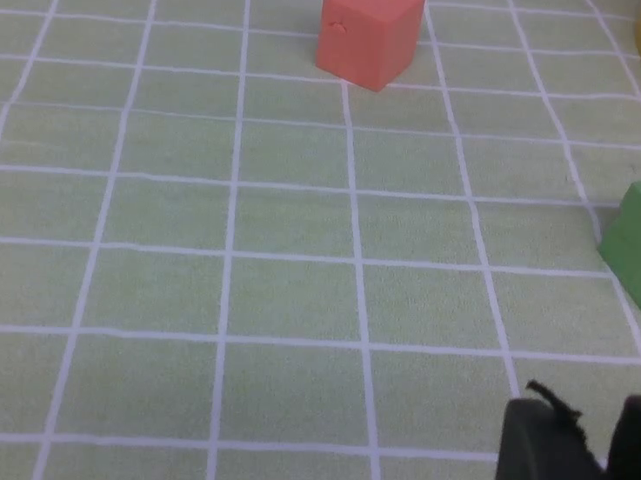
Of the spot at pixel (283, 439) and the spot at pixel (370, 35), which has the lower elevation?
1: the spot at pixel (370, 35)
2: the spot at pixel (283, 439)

2

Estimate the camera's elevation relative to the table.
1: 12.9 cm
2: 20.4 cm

2

